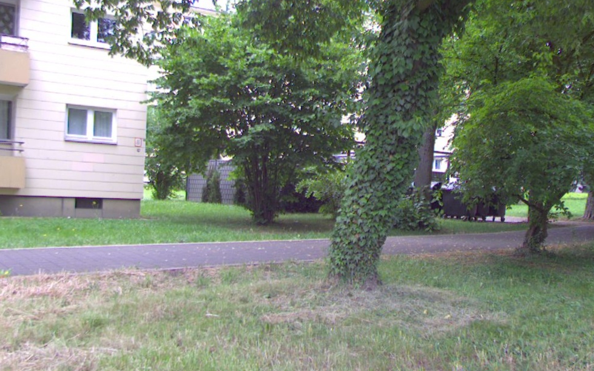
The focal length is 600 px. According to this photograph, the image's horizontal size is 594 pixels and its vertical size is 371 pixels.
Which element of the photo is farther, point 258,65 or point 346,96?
point 258,65

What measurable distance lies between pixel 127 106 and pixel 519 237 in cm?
1135

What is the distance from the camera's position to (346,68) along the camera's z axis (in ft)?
20.0

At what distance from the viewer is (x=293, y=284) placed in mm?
7180

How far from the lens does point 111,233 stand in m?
12.3

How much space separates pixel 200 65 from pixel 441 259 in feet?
27.6

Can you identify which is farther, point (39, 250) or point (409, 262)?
point (409, 262)

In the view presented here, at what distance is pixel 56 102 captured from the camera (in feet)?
54.2

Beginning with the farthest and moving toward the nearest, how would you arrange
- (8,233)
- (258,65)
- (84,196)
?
(84,196), (258,65), (8,233)

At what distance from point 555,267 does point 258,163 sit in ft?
41.9

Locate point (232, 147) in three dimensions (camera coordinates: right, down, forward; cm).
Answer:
(-170, -96, 1569)

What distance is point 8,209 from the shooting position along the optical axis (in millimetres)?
15935

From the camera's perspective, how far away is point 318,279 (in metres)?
7.09

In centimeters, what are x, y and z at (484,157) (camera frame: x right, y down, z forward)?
(287, -41, 940)

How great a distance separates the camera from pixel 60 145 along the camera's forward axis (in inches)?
653

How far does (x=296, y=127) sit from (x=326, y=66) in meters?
4.27

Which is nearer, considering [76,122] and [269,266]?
[269,266]

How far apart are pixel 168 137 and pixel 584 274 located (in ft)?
35.9

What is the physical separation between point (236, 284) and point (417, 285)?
7.26ft

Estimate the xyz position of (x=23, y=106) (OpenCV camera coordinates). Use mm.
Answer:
(-7436, -2056, 16070)

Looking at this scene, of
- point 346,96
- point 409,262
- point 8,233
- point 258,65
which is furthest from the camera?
point 258,65

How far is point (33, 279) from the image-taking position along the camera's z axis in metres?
6.60

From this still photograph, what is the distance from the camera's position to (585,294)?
742 centimetres
